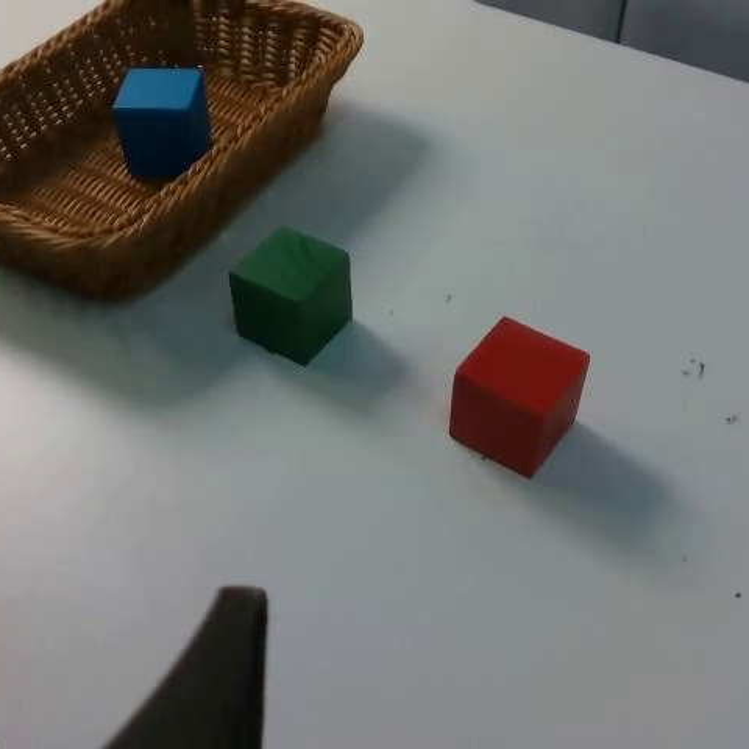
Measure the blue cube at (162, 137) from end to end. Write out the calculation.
Physical size ≈ 7.1 cm
Edge pixels: (162, 69), (162, 178)
Size in pixels = 178 - 69 = 109 px
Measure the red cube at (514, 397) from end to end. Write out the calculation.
Physical size ≈ 6.8 cm
Edge pixels: (485, 456), (545, 336)
Size in pixels = √((545 - 485)² + (456 - 336)²) = 134 px
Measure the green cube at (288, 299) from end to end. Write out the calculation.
Physical size ≈ 6.8 cm
Edge pixels: (267, 348), (315, 239)
Size in pixels = √((315 - 267)² + (348 - 239)²) = 119 px
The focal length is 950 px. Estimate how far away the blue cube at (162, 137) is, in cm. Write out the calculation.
Depth = focal length · physical size / size in pixels = 950 · 7.1 / 109 = 61.9 cm
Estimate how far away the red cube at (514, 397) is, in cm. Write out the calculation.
Depth = focal length · physical size / size in pixels = 950 · 6.8 / 134 = 48.2 cm
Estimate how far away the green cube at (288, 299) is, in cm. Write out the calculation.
Depth = focal length · physical size / size in pixels = 950 · 6.8 / 119 = 54.3 cm
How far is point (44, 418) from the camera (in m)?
0.53
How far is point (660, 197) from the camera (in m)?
0.64
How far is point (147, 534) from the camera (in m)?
0.47
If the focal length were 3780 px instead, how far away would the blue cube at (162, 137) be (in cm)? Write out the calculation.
Depth = focal length · physical size / size in pixels = 3780 · 7.1 / 109 = 246.2 cm
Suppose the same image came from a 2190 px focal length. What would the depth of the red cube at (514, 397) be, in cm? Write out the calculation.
Depth = focal length · physical size / size in pixels = 2190 · 6.8 / 134 = 111.1 cm
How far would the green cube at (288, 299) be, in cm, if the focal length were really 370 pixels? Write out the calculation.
Depth = focal length · physical size / size in pixels = 370 · 6.8 / 119 = 21.1 cm
